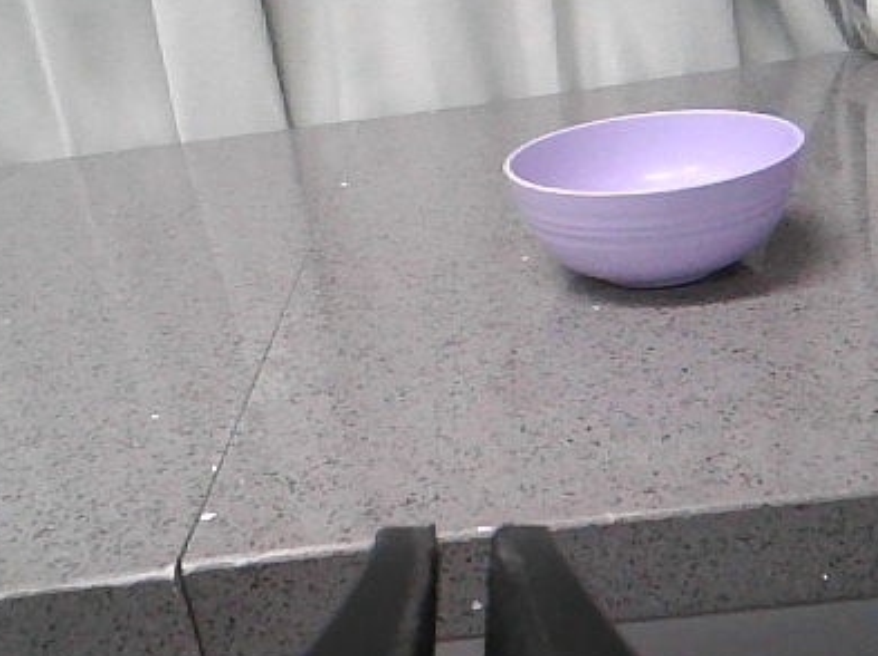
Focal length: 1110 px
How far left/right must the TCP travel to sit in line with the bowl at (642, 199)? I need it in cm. right: 7.6
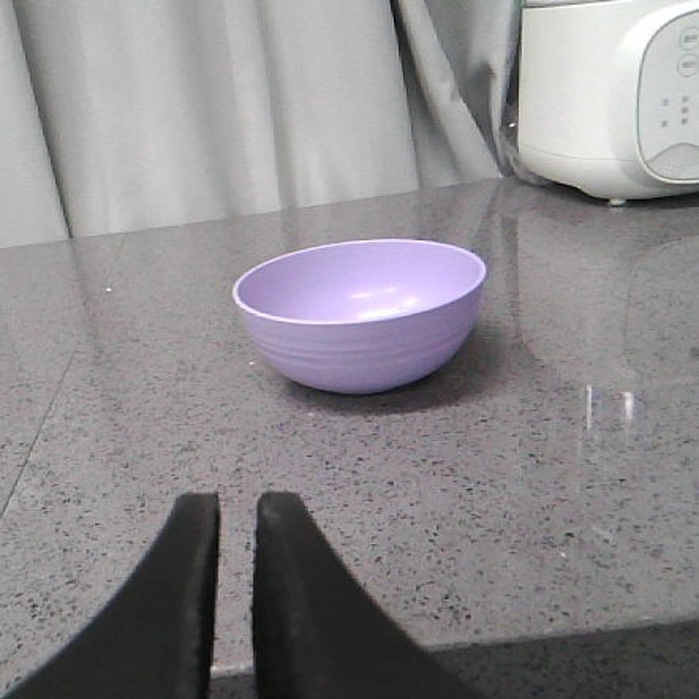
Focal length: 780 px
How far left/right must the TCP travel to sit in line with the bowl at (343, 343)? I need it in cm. right: 5.2
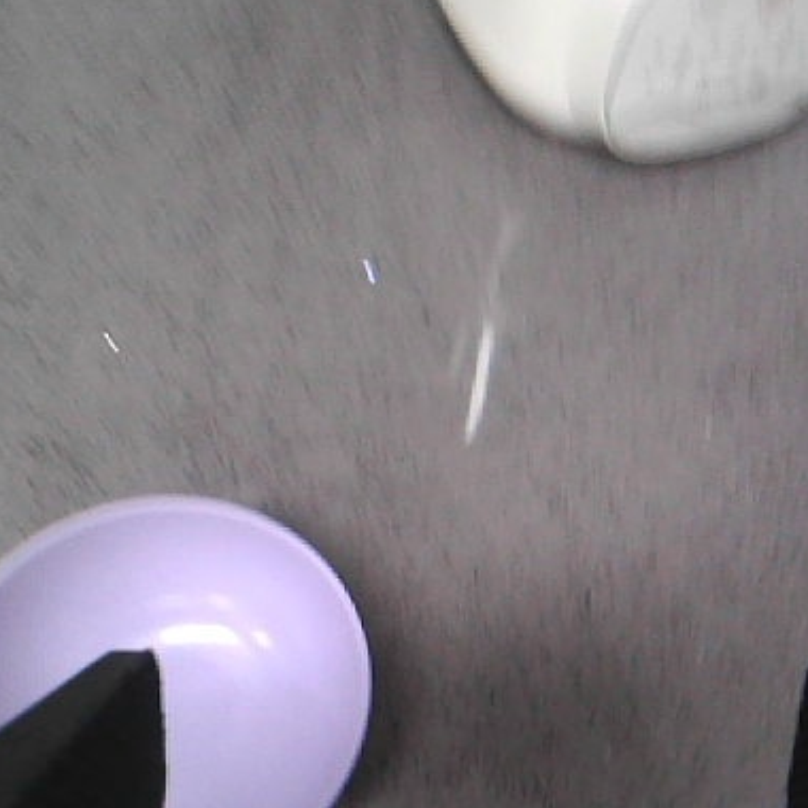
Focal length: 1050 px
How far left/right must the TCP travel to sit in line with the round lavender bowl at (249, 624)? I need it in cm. left: 8.5
